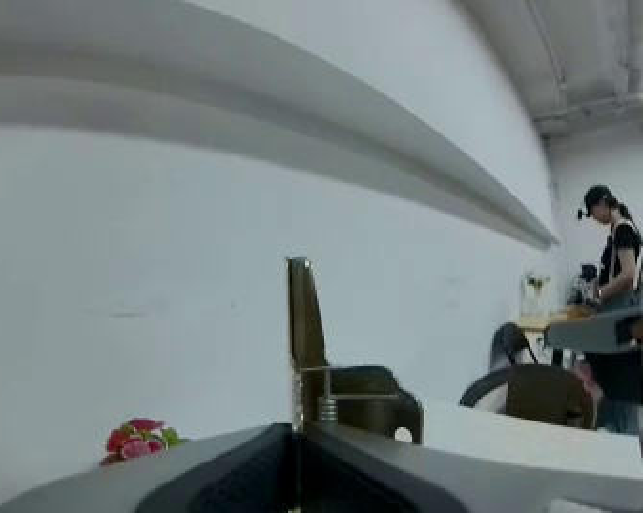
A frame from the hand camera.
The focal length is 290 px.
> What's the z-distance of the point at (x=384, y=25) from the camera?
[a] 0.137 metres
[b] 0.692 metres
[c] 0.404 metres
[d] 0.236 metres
[b] 0.692 metres
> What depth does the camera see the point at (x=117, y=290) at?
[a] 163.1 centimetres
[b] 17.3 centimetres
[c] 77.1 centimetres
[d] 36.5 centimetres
[d] 36.5 centimetres
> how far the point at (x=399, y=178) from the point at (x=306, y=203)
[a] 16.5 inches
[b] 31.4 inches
[a] 16.5 inches
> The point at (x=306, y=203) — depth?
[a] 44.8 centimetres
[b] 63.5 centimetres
[b] 63.5 centimetres
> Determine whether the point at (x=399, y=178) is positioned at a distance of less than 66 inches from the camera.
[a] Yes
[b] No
[a] Yes
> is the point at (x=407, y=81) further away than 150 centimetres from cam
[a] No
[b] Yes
[a] No
